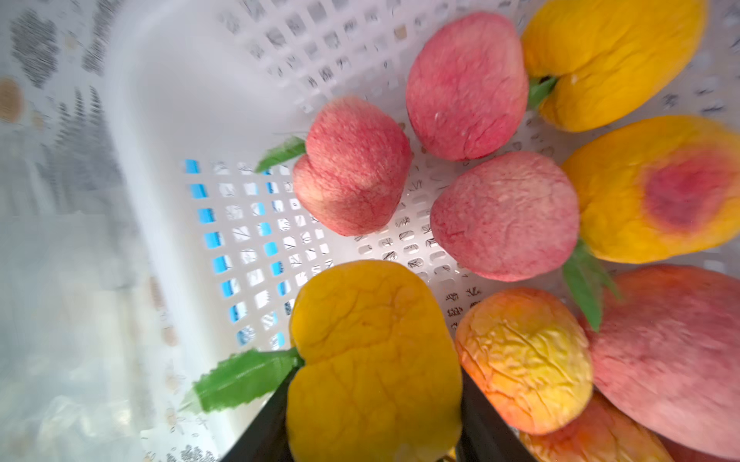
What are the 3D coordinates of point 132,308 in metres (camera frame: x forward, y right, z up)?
(0.249, -0.233, -0.068)

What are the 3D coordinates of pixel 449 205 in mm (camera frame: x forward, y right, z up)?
(126, 37, 12)

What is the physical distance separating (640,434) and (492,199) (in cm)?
12.5

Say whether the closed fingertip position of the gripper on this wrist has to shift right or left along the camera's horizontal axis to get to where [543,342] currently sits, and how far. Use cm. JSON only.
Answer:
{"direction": "right", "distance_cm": 7.7}

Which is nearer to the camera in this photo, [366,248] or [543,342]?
[543,342]

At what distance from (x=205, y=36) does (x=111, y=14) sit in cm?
22.1

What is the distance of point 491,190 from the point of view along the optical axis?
11.6cm

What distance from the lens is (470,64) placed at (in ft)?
0.37

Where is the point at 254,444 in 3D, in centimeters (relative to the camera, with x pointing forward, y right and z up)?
(6.2, -2.9, -4.8)

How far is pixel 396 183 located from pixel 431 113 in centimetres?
3.5

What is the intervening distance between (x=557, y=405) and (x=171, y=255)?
0.17 metres

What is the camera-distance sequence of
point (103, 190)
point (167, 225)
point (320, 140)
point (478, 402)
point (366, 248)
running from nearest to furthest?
point (478, 402), point (167, 225), point (320, 140), point (366, 248), point (103, 190)

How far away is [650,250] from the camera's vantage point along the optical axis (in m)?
0.11

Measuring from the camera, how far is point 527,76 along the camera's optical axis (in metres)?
0.12

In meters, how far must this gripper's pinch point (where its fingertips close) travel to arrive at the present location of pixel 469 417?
0.03

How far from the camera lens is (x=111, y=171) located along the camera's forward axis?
0.24 metres

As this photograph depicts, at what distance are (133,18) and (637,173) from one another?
0.21 meters

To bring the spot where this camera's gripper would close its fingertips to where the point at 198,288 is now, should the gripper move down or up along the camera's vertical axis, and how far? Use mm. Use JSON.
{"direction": "up", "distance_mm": 29}

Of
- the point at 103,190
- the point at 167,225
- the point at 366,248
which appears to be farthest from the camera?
the point at 103,190

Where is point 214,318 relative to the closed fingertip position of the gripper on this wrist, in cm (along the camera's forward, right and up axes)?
(1.1, -6.6, 1.8)

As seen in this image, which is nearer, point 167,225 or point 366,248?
point 167,225

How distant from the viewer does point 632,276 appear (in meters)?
0.13

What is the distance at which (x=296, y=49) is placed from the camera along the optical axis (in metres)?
0.13

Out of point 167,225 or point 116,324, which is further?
point 116,324

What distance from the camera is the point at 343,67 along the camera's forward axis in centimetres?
15.0

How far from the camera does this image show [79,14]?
230 mm

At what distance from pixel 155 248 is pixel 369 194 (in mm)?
93
